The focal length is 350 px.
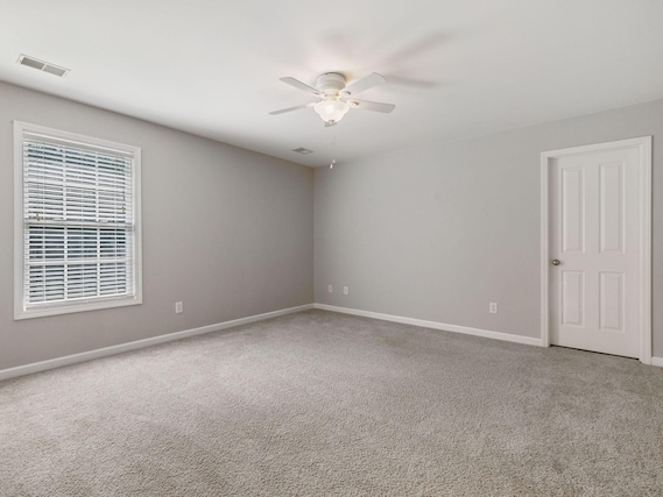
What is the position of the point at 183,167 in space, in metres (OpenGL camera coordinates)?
(-1.75, 0.96, -4.11)

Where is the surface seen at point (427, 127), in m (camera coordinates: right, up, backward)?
(1.07, 1.36, -4.01)

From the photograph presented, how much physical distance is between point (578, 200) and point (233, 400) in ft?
12.5

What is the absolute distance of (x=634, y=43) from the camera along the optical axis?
236cm

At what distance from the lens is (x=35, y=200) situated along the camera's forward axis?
118 inches

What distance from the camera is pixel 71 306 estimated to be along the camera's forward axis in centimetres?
319

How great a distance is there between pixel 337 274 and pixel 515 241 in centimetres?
262

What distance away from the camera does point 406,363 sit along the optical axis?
131 inches

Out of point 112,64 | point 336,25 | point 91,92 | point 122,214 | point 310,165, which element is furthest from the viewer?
point 310,165

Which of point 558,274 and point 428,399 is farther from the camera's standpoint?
point 558,274

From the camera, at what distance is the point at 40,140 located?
119 inches

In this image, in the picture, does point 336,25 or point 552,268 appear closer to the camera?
point 336,25

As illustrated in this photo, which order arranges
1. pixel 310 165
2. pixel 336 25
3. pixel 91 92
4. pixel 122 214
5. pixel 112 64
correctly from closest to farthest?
pixel 336 25
pixel 112 64
pixel 91 92
pixel 122 214
pixel 310 165

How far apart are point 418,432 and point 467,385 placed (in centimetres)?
90

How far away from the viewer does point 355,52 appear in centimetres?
242

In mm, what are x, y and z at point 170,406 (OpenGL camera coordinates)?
(-1115, -1096, -2403)

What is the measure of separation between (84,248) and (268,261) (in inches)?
93.7

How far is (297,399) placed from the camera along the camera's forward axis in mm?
2545

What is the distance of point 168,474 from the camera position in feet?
5.57

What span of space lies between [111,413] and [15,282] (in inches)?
60.9

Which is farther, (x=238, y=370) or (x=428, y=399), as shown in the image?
(x=238, y=370)

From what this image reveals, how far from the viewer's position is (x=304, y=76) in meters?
2.74

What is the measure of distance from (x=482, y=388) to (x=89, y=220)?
3.82m
